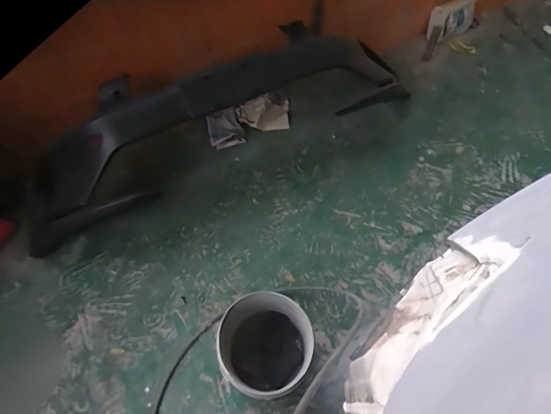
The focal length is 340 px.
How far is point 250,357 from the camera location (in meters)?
1.11

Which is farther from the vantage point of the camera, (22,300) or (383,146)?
(383,146)

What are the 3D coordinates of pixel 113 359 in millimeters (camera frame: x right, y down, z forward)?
(-603, 564, 1250)

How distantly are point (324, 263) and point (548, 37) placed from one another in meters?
2.17

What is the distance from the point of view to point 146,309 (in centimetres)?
134.1

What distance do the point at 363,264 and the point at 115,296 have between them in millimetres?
1033

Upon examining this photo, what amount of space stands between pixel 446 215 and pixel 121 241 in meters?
1.48

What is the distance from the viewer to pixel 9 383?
47.33 inches

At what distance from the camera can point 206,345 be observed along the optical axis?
4.128 ft

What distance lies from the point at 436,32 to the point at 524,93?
23.51 inches

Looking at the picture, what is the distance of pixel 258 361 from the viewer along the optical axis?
3.627 ft

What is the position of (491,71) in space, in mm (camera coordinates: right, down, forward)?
(1300, -817, 2029)

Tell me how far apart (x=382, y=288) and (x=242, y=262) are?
0.59 metres

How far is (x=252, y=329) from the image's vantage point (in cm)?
117.0

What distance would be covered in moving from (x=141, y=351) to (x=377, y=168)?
1306 millimetres

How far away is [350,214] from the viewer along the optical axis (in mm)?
1537

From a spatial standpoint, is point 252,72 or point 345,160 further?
point 345,160

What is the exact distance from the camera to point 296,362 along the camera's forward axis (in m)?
1.11

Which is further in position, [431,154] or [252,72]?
[431,154]

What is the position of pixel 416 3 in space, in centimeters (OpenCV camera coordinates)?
(80.6, -116.0, 191.7)

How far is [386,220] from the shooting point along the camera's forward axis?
153.2 centimetres
